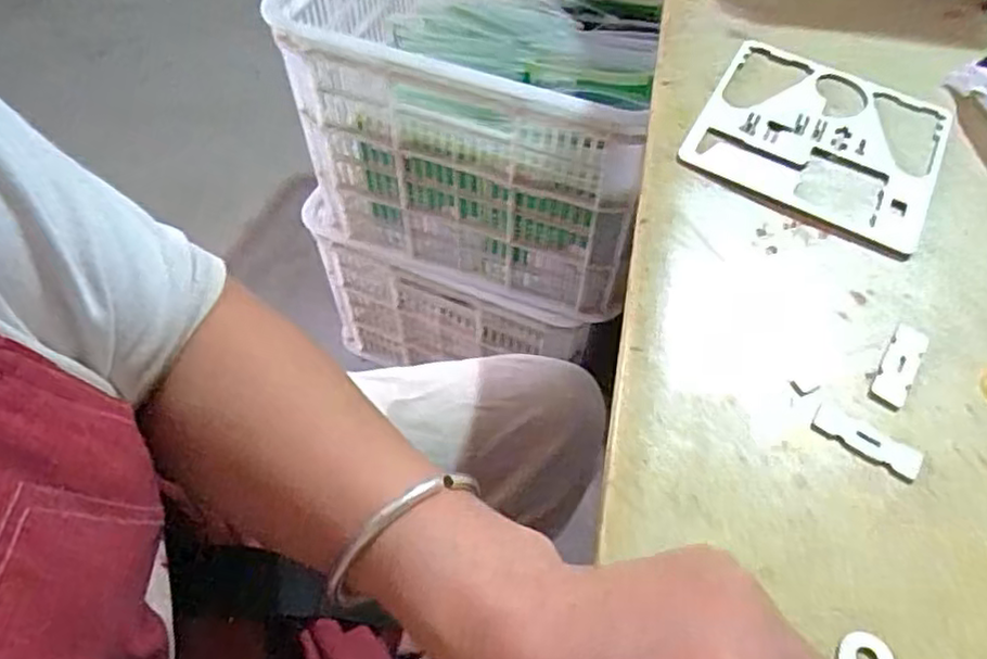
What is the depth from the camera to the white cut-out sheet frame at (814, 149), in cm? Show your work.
Opposite edges: (710, 95), (934, 188)
True span across the view: about 15.3 cm
Apparent span = sqrt((934 - 710)^2 + (188 - 95)^2) = 243 px
Focal length: about 730 px
Distance = focal length * true span / apparent span = 730 * 15.3 / 243 = 46.0 cm
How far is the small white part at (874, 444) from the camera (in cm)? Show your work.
Opposite edges: (813, 414), (920, 472)
True span across the view: about 5.8 cm
Apparent span = sqrt((920 - 813)^2 + (472 - 414)^2) = 122 px
Distance = focal length * true span / apparent span = 730 * 5.8 / 122 = 34.7 cm
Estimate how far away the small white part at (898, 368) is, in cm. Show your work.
Opposite edges: (914, 329), (883, 405)
True span across the view: about 4.2 cm
Apparent span = sqrt((914 - 883)^2 + (405 - 329)^2) = 82 px
Distance = focal length * true span / apparent span = 730 * 4.2 / 82 = 37.4 cm
